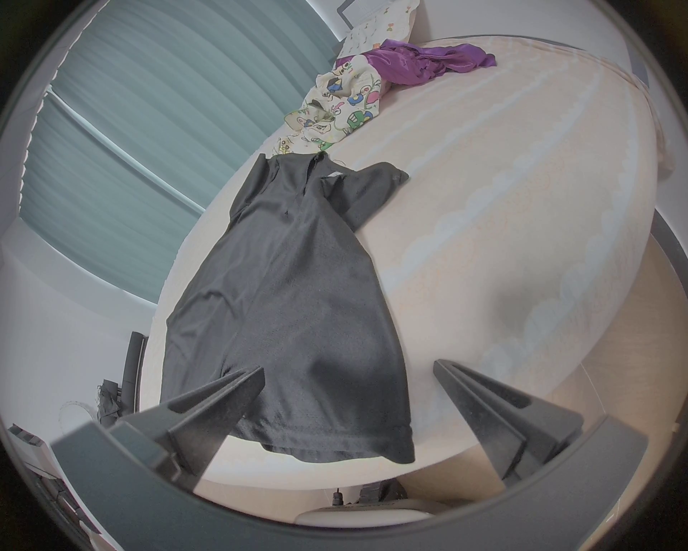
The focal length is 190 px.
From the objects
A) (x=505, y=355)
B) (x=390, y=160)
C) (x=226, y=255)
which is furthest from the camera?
(x=226, y=255)

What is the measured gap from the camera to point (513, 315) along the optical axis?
0.231 ft

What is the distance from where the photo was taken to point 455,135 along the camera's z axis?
5.43 inches

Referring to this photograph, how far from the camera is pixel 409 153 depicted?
0.161m

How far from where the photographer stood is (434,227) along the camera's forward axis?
0.372ft

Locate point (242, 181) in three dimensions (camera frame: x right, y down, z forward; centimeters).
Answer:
(-40.2, -37.3, 63.2)

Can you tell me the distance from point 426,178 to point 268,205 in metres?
0.244

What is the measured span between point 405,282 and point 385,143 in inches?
7.25

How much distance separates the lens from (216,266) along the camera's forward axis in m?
0.317

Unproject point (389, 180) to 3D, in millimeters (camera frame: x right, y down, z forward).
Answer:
(39, -80, 143)

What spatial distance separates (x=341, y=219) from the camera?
151 mm

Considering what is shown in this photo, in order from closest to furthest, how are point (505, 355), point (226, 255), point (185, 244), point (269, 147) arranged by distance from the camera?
point (505, 355)
point (226, 255)
point (269, 147)
point (185, 244)

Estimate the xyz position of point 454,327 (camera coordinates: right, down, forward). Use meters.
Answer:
(0.057, 0.026, 0.084)

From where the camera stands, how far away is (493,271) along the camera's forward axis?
0.273 feet

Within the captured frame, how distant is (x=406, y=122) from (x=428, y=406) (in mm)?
292

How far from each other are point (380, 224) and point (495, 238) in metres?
0.081

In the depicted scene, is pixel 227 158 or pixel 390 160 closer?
pixel 390 160

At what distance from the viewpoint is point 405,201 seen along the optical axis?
137 mm

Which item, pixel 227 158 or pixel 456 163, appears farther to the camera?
pixel 227 158

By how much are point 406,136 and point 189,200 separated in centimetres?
185.5

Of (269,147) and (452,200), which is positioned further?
(269,147)

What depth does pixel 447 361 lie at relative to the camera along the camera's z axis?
7.9cm

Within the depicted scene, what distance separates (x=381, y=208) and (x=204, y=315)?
310 millimetres
